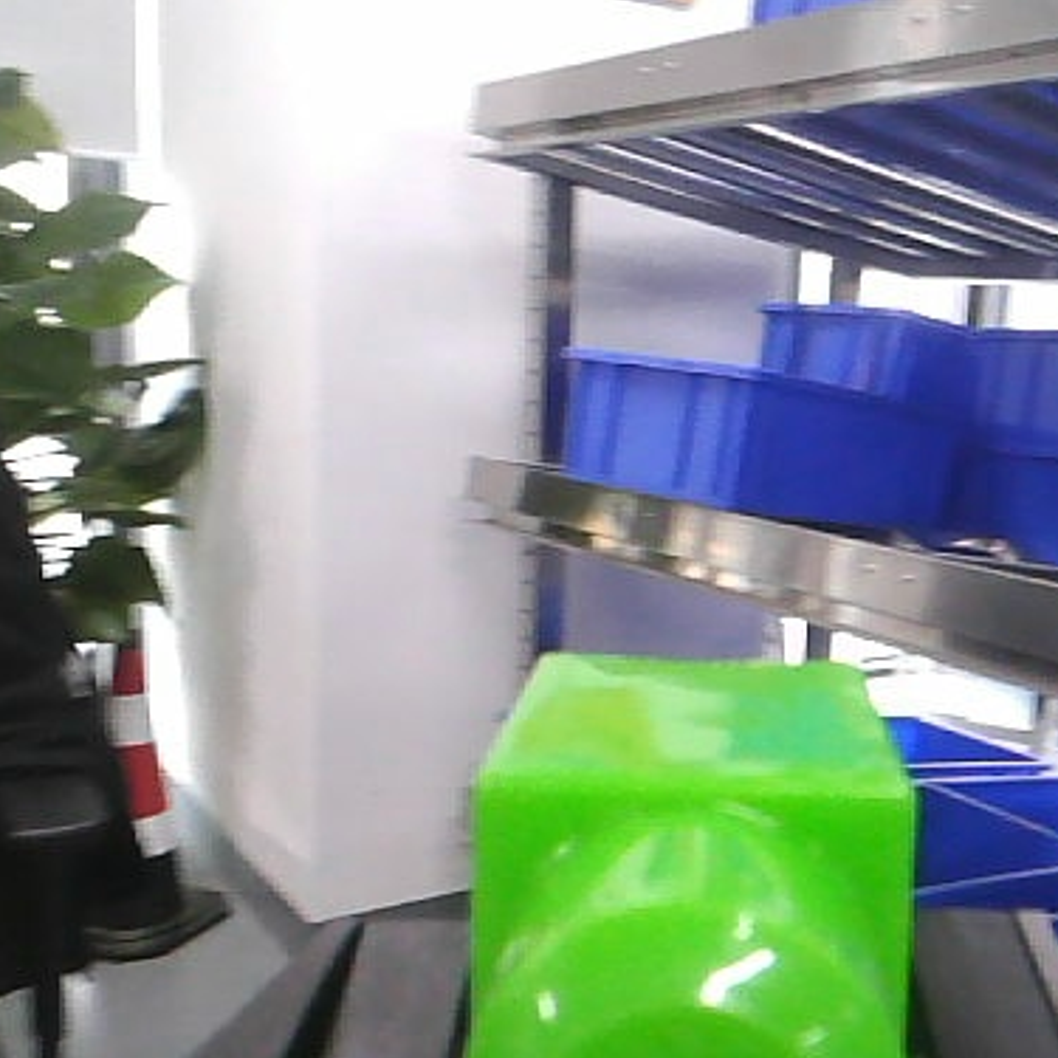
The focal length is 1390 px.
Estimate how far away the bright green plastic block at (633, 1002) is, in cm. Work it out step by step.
Actual size ≈ 2.7 cm
Opposite edges: (470, 1001), (910, 1005)
Apparent size = √((910 − 470)² + (1005 − 1001)²) = 440 px
Depth = focal length × actual size / apparent size = 1390 × 2.7 / 440 = 8.5 cm
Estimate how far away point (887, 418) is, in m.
1.91
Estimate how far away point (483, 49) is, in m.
2.20
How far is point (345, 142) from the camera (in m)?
2.17
